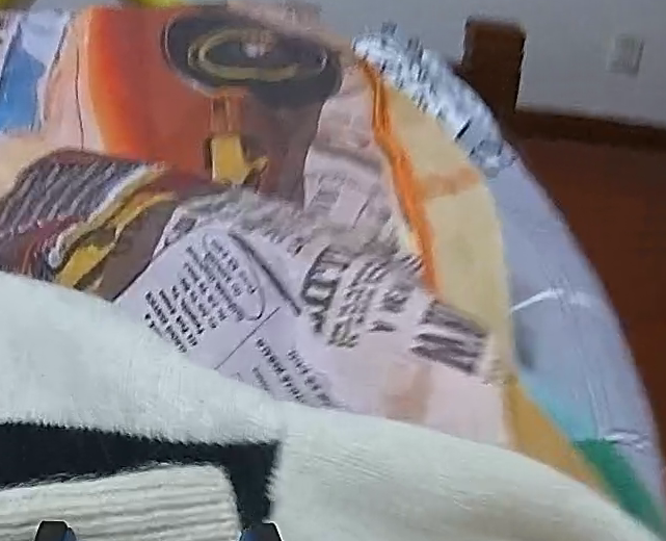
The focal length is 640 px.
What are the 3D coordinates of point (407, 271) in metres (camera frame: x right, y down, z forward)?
(0.023, 0.000, 0.194)

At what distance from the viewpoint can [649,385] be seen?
3.287 feet

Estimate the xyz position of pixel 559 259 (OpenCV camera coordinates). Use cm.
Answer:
(13.9, -1.1, 37.6)

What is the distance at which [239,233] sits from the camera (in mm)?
209

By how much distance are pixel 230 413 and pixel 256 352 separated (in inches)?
1.44

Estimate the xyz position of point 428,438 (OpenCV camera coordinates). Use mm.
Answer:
(22, 36, 139)

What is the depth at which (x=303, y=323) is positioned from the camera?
183mm

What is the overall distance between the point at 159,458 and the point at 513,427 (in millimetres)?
87

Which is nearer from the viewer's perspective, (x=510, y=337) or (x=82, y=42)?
(x=510, y=337)

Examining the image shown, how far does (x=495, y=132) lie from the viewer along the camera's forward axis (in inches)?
20.81

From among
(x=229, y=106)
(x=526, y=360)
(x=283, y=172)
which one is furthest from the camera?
(x=229, y=106)

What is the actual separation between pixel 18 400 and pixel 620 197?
1.471 metres

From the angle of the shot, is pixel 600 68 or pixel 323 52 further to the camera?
pixel 600 68

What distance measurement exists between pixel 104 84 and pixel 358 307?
37.4 centimetres

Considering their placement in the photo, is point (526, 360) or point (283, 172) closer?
point (526, 360)

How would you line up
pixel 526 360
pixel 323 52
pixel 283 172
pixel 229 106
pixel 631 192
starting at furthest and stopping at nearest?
pixel 631 192
pixel 323 52
pixel 229 106
pixel 283 172
pixel 526 360

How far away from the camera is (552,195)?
1.368m

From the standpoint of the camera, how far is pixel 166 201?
23.4 cm

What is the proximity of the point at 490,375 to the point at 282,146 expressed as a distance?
10.84 inches

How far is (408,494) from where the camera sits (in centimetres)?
13.1

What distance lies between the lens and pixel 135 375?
16.0 centimetres

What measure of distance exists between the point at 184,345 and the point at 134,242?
4.7cm

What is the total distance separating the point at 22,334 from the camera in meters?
0.179
